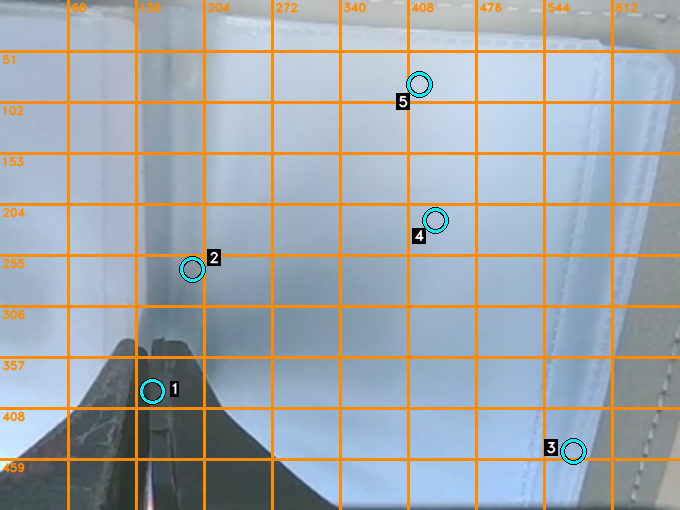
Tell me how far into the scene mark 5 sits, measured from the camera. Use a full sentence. Measured from the camera, mark 5 is 12.7 centimetres away.
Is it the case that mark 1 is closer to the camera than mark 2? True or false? true
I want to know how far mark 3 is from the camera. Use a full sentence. Relative to the camera, mark 3 sits at a depth of 14.4 centimetres.
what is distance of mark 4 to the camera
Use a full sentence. Mark 4 has a depth from the camera of 13.3 centimetres.
